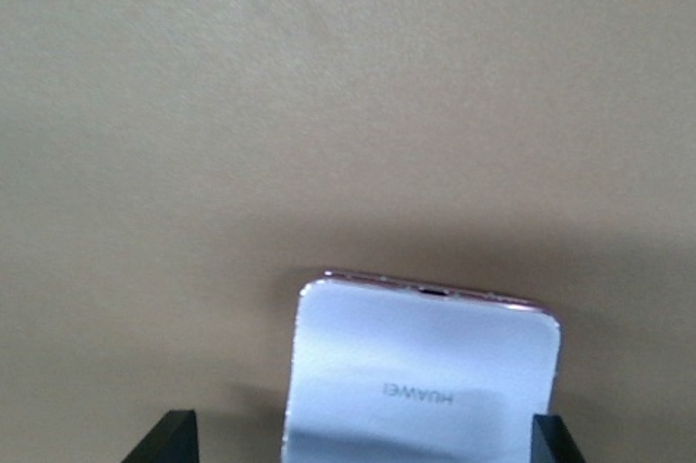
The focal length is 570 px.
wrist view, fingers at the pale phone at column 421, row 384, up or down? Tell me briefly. Up in the wrist-cam view.
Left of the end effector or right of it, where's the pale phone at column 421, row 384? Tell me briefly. My answer: right.
